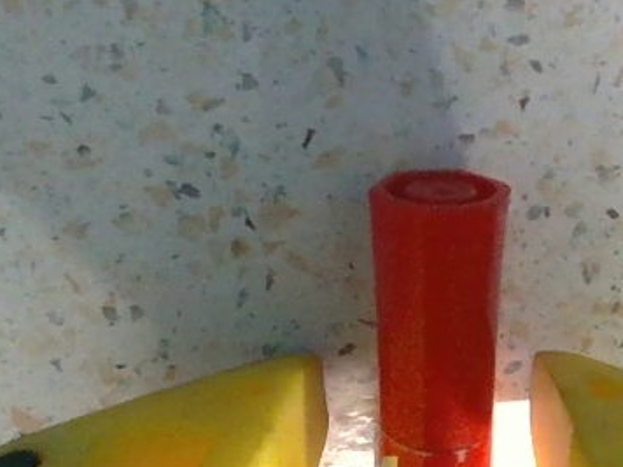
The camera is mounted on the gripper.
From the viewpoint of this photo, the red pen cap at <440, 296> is 8.0 cm away.
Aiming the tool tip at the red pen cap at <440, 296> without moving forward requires 0.2 cm right and 2.0 cm up.
